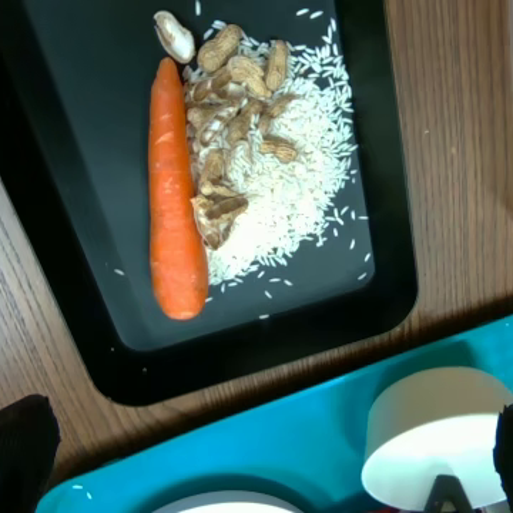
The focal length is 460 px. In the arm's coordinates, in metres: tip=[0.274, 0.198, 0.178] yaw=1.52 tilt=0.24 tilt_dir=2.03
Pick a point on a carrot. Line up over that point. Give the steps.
Carrot: at (177, 247)
Going straight down, the gripper lands at: (211, 222)
Error right in the picture ≈ -0.018 m
Error up in the picture ≈ -0.013 m
Picture right, in the arm's axes = (cos(yaw), sin(yaw)) = (cos(1.52), sin(1.52)) = (0.051, 0.999)
Picture up, in the arm's axes = (-sin(yaw), cos(yaw)) = (-0.999, 0.051)
Move = error right · picture right + error up · picture up = -0.018 · (0.051, 0.999) + (-0.013) · (-0.999, 0.051) = (0.012, -0.019) m
New position = tip + move = (0.274, 0.198) + (0.012, -0.019) = (0.286, 0.179) m
Length of the move = √(0.012² + (-0.019)²) = 0.022 m
Lined up already (within 0.02 m)? 0.022 ≥ 0.02, so no
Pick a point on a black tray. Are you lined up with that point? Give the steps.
Black tray: at (53, 59)
Going straight down, the gripper lands at: (211, 222)
Error right in the picture ≈ -0.072 m
Error up in the picture ≈ 0.079 m
Picture right, in the arm's axes = (cos(yaw), sin(yaw)) = (cos(1.52), sin(1.52)) = (0.051, 0.999)
Picture up, in the arm's axes = (-sin(yaw), cos(yaw)) = (-0.999, 0.051)
Move = error right · picture right + error up · picture up = -0.072 · (0.051, 0.999) + 0.079 · (-0.999, 0.051) = (-0.083, -0.068) m
New position = tip + move = (0.274, 0.198) + (-0.083, -0.068) = (0.191, 0.130) m
Length of the move = √((-0.083)² + (-0.068)²) = 0.107 m
Lined up (within 0.02 m)? 0.107 ≥ 0.02, so no
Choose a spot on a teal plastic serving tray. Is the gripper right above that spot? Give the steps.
Teal plastic serving tray: at (284, 451)
Going straight down, the gripper lands at: (211, 222)
Error right in the picture ≈ 0.048 m
Error up in the picture ≈ -0.182 m
Picture right, in the arm's axes = (cos(yaw), sin(yaw)) = (cos(1.52), sin(1.52)) = (0.051, 0.999)
Picture up, in the arm's axes = (-sin(yaw), cos(yaw)) = (-0.999, 0.051)
Move = error right · picture right + error up · picture up = 0.048 · (0.051, 0.999) + (-0.182) · (-0.999, 0.051) = (0.184, 0.039) m
New position = tip + move = (0.274, 0.198) + (0.184, 0.039) = (0.458, 0.237) m
Length of the move = √(0.184² + 0.039²) = 0.188 m
Lined up (within 0.02 m)? 0.188 ≥ 0.02, so no
